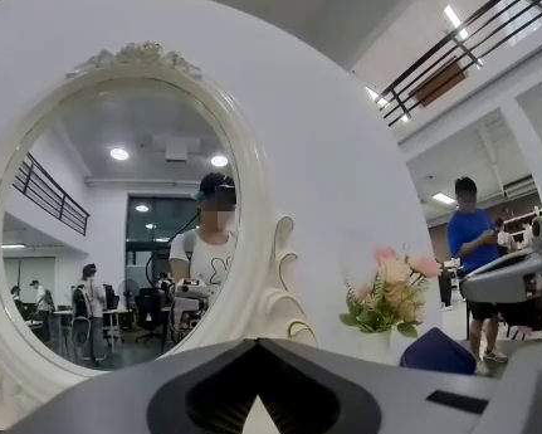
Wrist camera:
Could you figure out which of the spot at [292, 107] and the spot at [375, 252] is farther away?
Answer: the spot at [292, 107]
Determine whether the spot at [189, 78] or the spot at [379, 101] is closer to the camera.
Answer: the spot at [189, 78]
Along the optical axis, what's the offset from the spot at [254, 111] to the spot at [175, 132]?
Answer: -3.0 inches
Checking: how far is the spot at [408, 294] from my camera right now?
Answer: 9.3 inches
